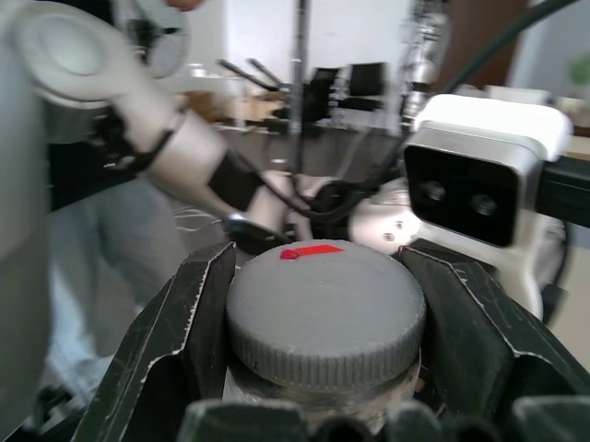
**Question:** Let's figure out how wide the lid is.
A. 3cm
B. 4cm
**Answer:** B

